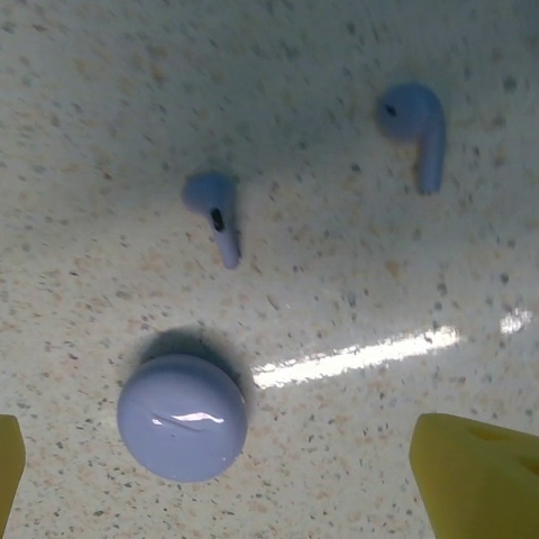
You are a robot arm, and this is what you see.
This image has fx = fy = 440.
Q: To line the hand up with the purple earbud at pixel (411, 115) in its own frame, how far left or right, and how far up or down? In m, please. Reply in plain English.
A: The in-plane displacement from the gripper axis to the purple earbud at pixel (411, 115) amounts to 0.055 m to the right and 0.058 m up.
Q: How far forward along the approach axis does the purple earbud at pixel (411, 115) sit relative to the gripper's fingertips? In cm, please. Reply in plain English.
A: In the gripper's forward direction, the gap from the tips to the purple earbud at pixel (411, 115) measures 6.1 cm.
